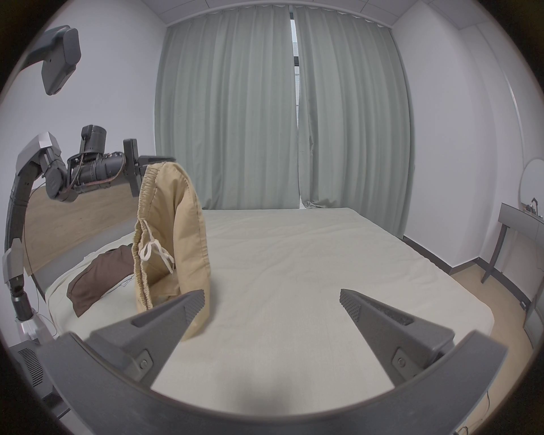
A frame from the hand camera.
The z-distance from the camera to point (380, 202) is 4.5 ft.
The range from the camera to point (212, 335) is 1.0 ft.
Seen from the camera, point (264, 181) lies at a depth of 4.6 ft.
